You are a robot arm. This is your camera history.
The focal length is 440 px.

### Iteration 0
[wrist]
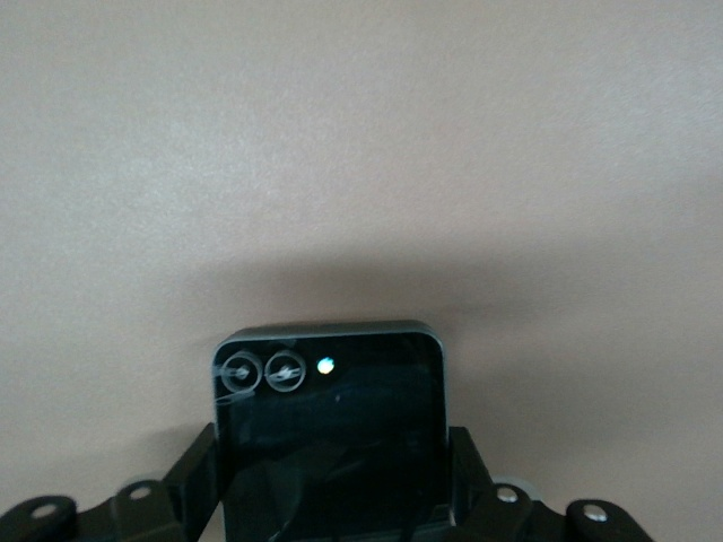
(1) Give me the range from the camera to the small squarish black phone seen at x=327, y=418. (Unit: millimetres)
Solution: 134
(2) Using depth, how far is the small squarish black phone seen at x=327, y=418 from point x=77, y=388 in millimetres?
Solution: 93
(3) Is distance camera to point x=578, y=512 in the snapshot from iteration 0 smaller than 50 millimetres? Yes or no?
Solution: no

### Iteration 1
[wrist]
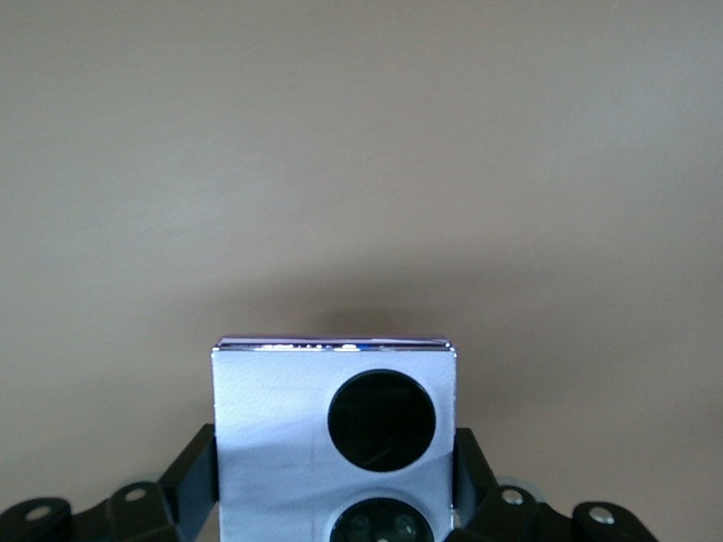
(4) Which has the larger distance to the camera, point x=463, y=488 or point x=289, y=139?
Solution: point x=289, y=139
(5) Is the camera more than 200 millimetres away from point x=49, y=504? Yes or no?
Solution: no
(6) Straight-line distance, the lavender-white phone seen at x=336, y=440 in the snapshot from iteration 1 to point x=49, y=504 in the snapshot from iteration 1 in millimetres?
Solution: 72
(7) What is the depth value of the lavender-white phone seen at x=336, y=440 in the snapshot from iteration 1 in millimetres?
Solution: 130
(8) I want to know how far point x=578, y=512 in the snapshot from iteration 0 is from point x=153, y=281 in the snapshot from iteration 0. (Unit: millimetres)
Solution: 144
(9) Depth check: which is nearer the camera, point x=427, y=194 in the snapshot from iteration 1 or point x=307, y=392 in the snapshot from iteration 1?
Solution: point x=307, y=392 in the snapshot from iteration 1
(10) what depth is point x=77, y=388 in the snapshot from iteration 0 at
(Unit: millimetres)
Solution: 154
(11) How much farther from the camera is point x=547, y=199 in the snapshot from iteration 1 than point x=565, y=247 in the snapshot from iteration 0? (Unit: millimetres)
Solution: 96
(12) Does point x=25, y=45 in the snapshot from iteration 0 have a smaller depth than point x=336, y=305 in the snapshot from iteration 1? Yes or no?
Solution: yes
